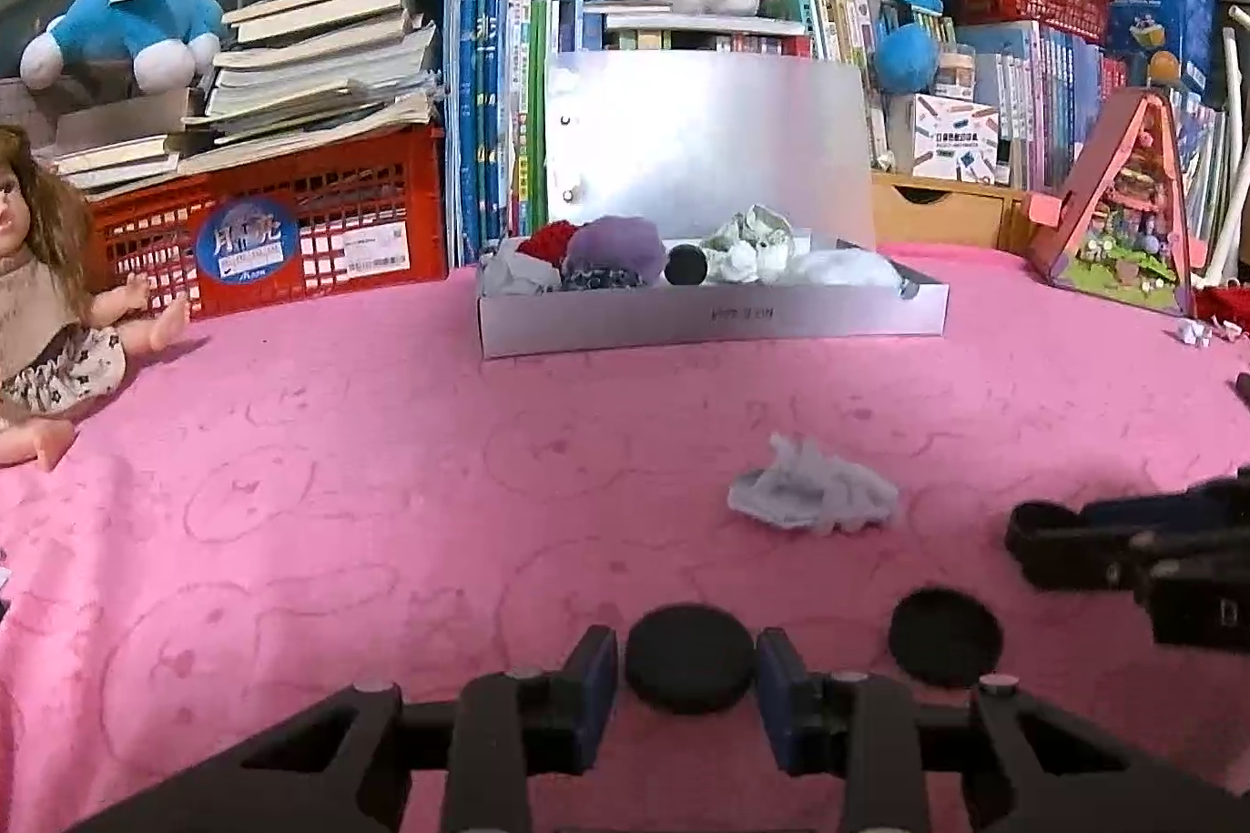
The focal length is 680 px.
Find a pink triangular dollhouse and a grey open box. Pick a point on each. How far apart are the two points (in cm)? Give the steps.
Pink triangular dollhouse: at (1133, 205), depth ≈ 57.9 cm
Grey open box: at (714, 323), depth ≈ 39.3 cm
Difference in the image plane ≈ 51.8 cm
Depth difference = 57.9 - 39.3 = 18.6 cm
Total distance = sqrt(difference in the image plane^2 + depth difference^2) = sqrt(51.8^2 + 18.6^2) = 55.0 cm
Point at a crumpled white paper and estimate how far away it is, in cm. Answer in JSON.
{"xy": [813, 492], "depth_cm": 23.1}
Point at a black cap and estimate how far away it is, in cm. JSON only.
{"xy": [685, 264], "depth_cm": 50.1}
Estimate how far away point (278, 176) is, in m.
0.479
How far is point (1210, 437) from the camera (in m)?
0.321
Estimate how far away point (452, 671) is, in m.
0.170
